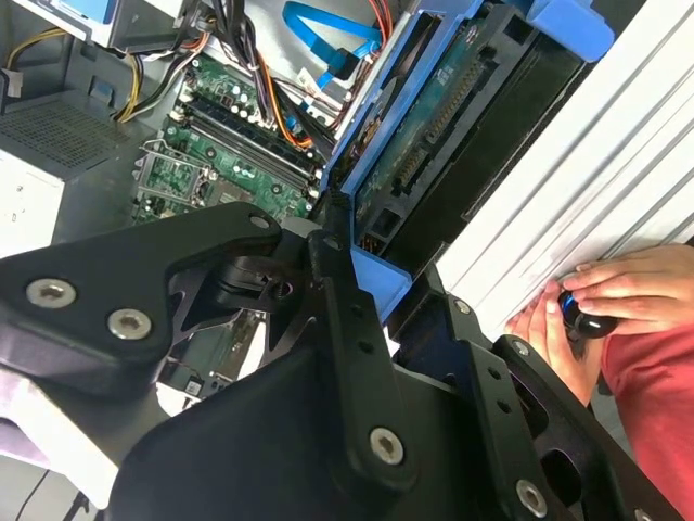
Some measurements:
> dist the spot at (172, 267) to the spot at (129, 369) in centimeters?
Around 2.5 cm
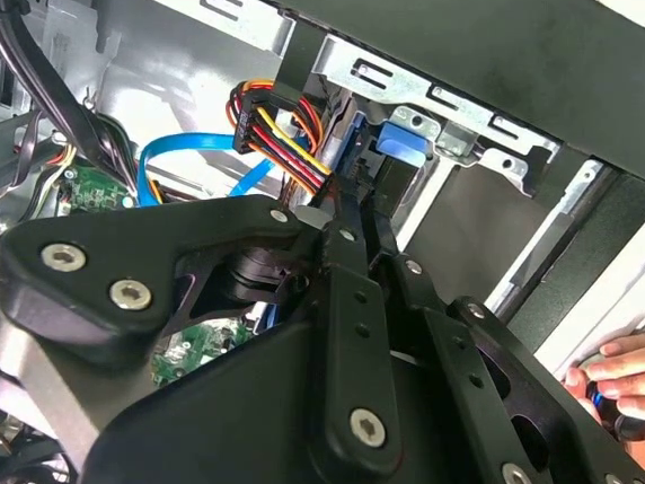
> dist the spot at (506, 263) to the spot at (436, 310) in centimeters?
Around 7.6 cm
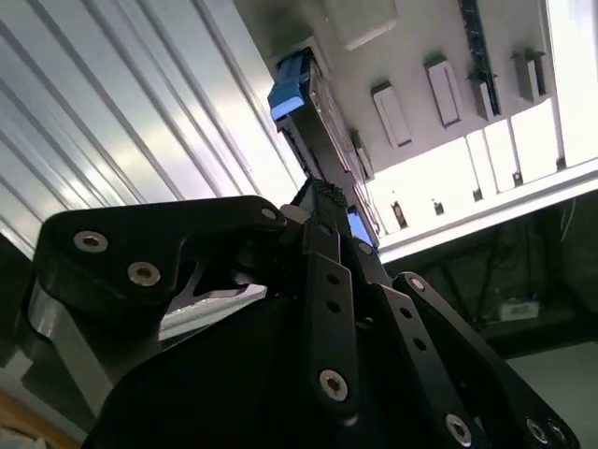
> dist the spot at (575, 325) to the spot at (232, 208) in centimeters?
Around 192.3 cm
